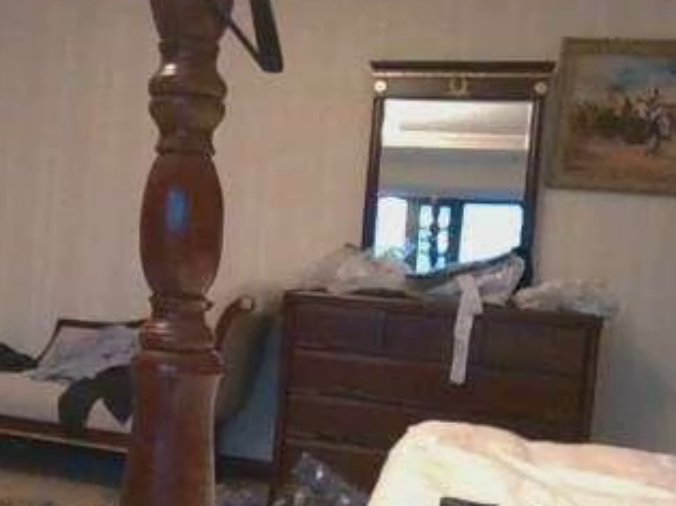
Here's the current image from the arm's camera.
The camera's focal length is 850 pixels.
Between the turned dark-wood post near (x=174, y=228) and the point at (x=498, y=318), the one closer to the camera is the turned dark-wood post near (x=174, y=228).
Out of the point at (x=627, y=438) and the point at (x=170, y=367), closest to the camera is the point at (x=170, y=367).
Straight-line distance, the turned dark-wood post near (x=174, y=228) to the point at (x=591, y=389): 2.74 meters.
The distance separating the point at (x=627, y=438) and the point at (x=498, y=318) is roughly 0.88 meters.
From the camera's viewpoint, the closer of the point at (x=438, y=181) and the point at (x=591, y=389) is the point at (x=591, y=389).
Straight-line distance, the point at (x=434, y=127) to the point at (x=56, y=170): 1.83 meters.
